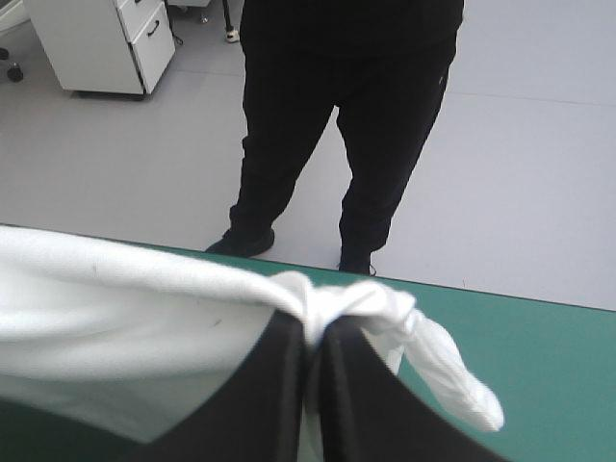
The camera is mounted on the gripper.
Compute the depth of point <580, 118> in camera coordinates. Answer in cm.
Approx. 204.6 cm.

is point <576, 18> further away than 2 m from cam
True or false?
True.

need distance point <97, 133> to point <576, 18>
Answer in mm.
Approx. 2579 mm.

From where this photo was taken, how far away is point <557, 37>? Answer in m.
Approx. 2.522 m.

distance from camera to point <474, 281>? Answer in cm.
Approx. 150.8 cm.

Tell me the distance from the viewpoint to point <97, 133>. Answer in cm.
Approx. 211.8 cm.

